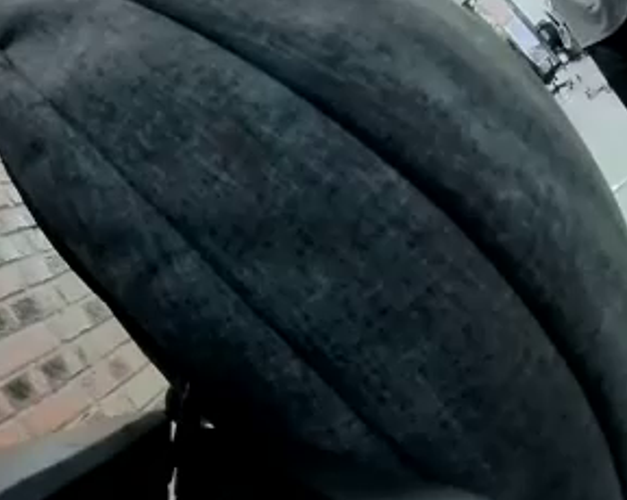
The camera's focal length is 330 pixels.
[request] What is the distance between the camera and the dark grey fabric bag at [358, 205]? Give it in centimetres. Answer in JSON.
[reply] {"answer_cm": 6.8}
[request] Need depth of point [275, 148] from the camera. Give it in centimetres. Answer in JSON.
[reply] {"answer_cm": 6.7}
[request] Distance of point [399, 388] from camera < 5 cm? Answer in JSON.
[reply] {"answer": false}
[request] If you stretched a string from the dark grey fabric bag at [358, 205] straight to point [107, 166], how long would it be? Give it in centimetres. Answer in JSON.
[reply] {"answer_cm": 6.0}
[request] If I'm looking through this camera, how far away is point [260, 57]? Give it in centimetres. Answer in JSON.
[reply] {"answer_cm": 6.9}
[request] What's the as-the-crow-flies distance from point [157, 329] to point [225, 194]? Give it in centimetres. Answer in JSON.
[reply] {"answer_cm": 4.9}
[request] In this picture, how far from the camera is point [225, 194]? Give it in centimetres. Answer in JSON.
[reply] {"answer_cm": 6.9}
